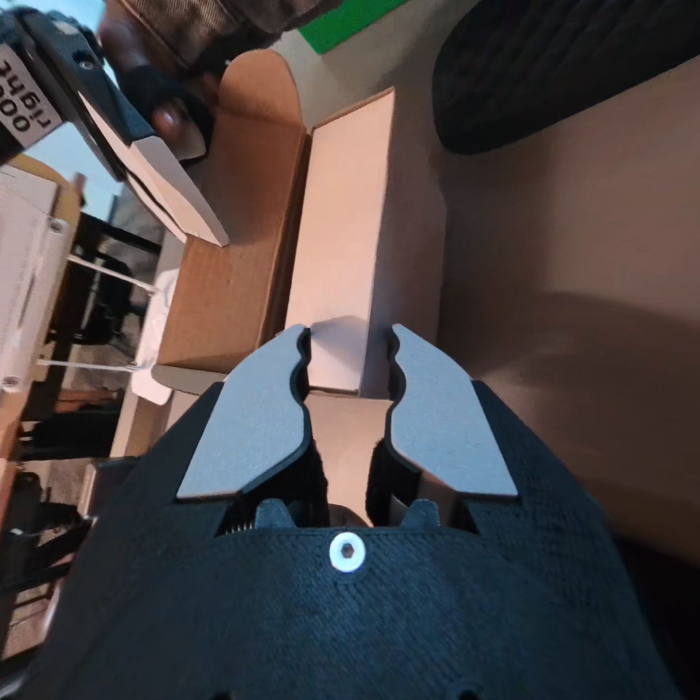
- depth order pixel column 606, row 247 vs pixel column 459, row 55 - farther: pixel column 459, row 55
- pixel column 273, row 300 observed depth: 6.2 inches
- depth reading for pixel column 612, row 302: 6.4 inches
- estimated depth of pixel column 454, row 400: 3.4 inches
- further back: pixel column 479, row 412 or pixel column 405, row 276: pixel column 405, row 276
